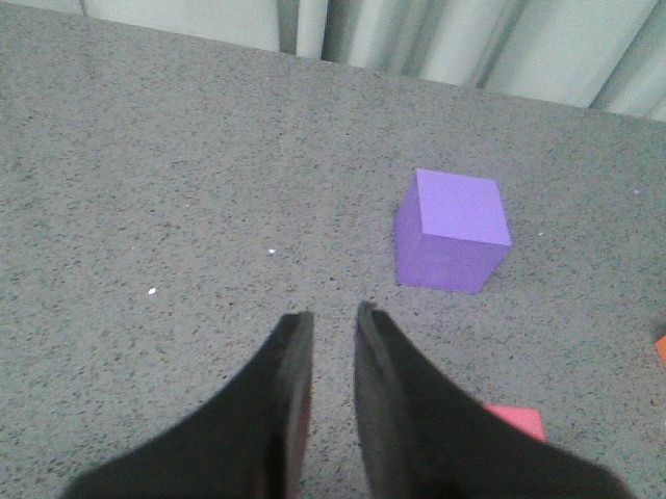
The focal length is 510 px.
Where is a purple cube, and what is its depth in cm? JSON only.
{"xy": [452, 231], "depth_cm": 33.5}
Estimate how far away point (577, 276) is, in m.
0.412
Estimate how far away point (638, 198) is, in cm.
49.0
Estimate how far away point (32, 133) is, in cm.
40.4
